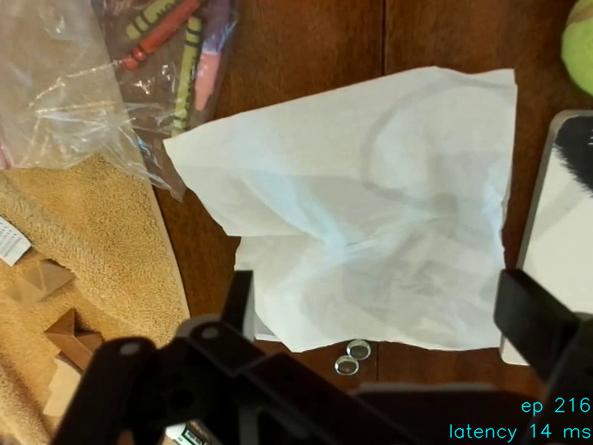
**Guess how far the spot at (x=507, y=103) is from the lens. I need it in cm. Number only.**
24.9

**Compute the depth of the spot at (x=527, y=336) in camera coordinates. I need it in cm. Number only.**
14.0

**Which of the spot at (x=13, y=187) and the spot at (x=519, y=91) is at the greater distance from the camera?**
spot at (x=13, y=187)

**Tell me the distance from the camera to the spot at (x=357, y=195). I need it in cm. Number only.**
28.1

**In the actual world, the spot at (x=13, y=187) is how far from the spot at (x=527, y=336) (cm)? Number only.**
32.3

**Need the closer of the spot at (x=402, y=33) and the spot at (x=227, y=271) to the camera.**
spot at (x=402, y=33)

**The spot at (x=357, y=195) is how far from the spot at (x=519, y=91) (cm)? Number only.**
10.8

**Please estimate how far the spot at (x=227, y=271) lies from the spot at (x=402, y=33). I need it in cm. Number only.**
19.9

